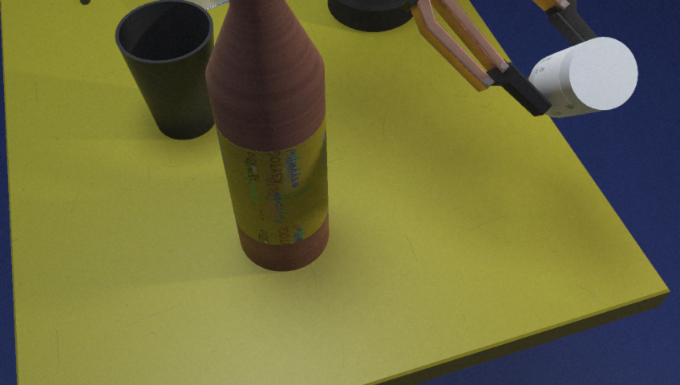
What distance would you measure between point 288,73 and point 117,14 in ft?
1.419

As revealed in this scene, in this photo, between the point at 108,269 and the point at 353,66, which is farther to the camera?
the point at 353,66

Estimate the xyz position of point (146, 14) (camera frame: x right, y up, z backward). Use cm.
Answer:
(-17.0, 15.6, -61.5)

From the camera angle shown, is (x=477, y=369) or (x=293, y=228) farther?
(x=477, y=369)

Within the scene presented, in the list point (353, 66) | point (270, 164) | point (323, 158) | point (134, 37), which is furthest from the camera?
point (353, 66)

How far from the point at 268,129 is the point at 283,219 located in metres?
0.098

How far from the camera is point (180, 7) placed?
2.024 feet

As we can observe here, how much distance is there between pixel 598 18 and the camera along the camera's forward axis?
1.729m

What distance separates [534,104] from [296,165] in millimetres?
168

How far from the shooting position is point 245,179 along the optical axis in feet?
1.578

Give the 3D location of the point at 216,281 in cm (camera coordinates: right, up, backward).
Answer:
(-10.0, -7.2, -56.6)

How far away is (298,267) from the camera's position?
0.571m

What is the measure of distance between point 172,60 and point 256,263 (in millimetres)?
178

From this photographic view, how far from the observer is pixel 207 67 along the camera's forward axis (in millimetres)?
442

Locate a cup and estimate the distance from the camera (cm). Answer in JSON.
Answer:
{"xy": [173, 79], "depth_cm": 58.4}

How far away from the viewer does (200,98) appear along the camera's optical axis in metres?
0.620

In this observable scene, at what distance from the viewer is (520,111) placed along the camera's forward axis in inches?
26.76

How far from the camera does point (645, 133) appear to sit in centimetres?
149.8
